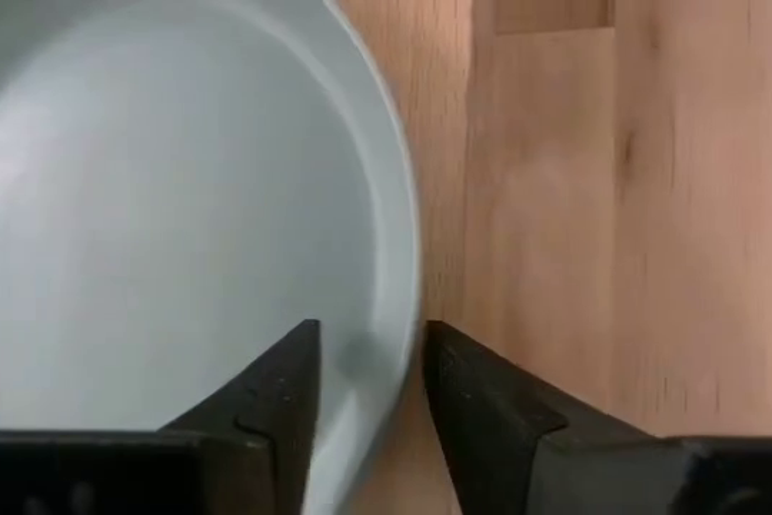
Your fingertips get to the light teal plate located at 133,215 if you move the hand 7.4 cm to the left, 2.0 cm up and 4.4 cm forward.
